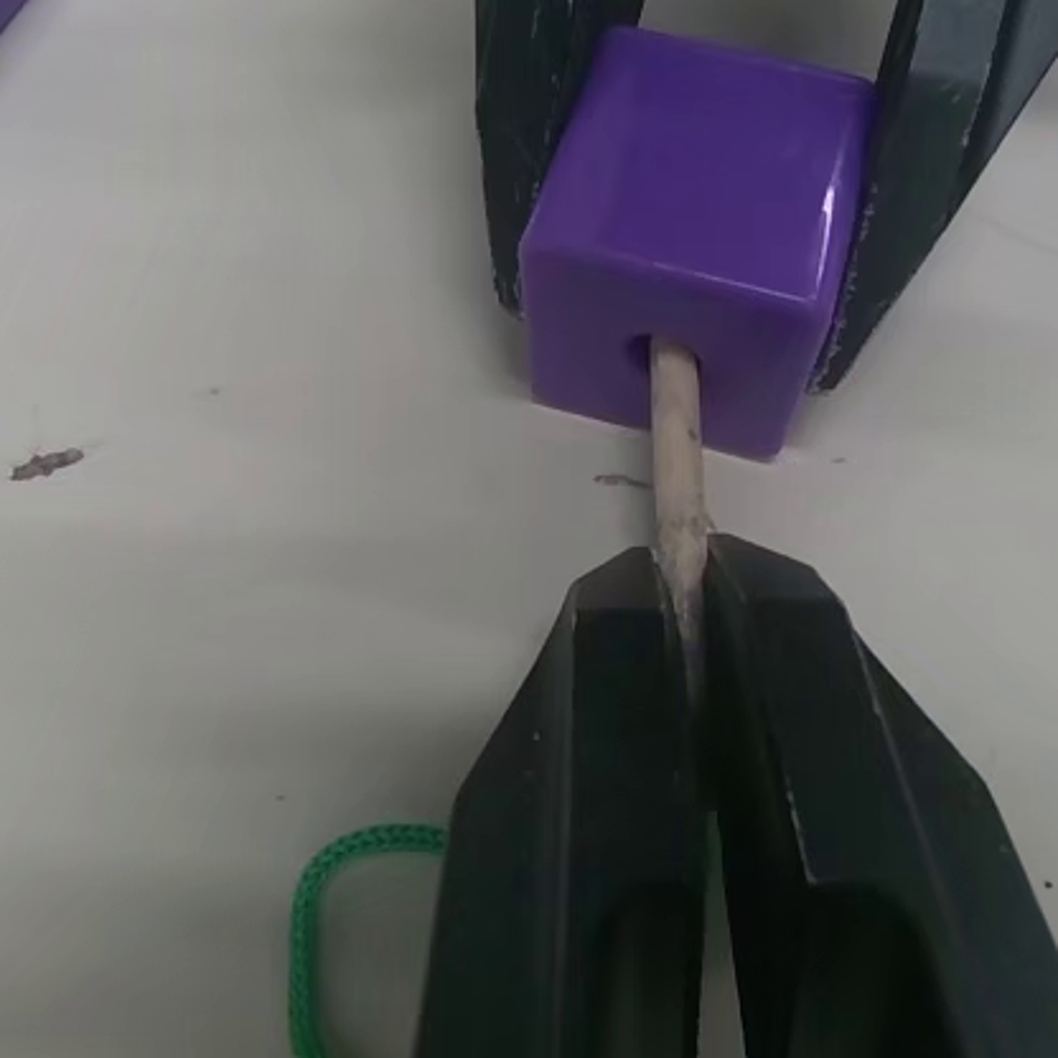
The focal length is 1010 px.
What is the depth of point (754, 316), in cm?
9.0
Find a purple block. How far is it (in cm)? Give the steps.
Position in the image: (698, 207)
Opposite edges: (643, 426), (731, 49)
Apparent size = √((731 − 643)² + (426 − 49)²) = 387 px
True size ≈ 3.8 cm
Distance from the camera = focal length × true size ÷ apparent size = 1010 × 3.8 ÷ 387 = 9.9 cm
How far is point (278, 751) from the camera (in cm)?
9.3
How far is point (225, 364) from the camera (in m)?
0.112
